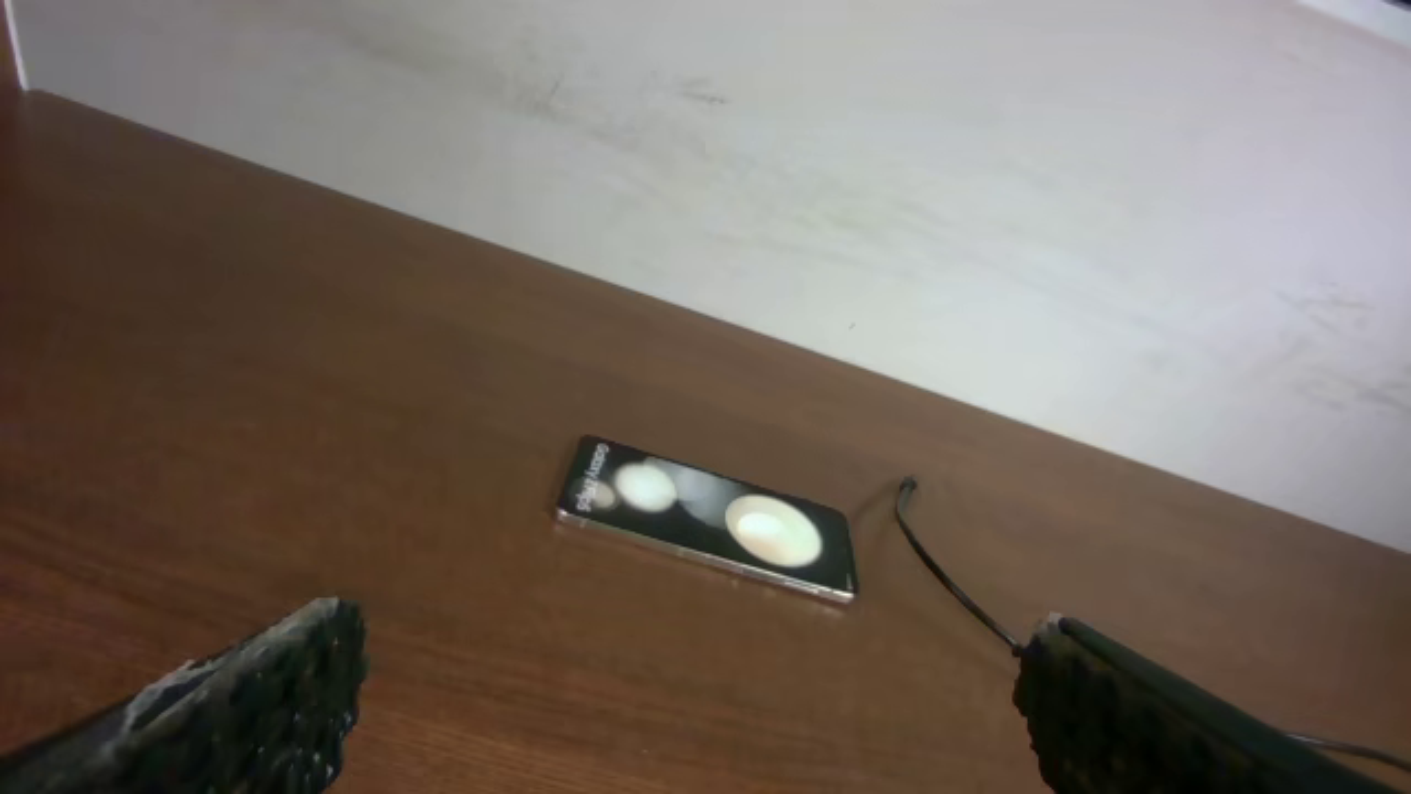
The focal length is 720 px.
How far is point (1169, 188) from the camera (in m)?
0.56
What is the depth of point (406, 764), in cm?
23.7
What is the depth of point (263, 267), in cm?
46.7
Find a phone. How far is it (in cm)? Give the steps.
Pixel: (733, 526)
Endpoints: (568, 475), (853, 560)
Apparent size = sqrt((853 - 568)**2 + (560 - 475)**2) = 297 px
Actual size ~ 16.4 cm
Distance = focal length * actual size / apparent size = 720 * 16.4 / 297 = 39.8 cm
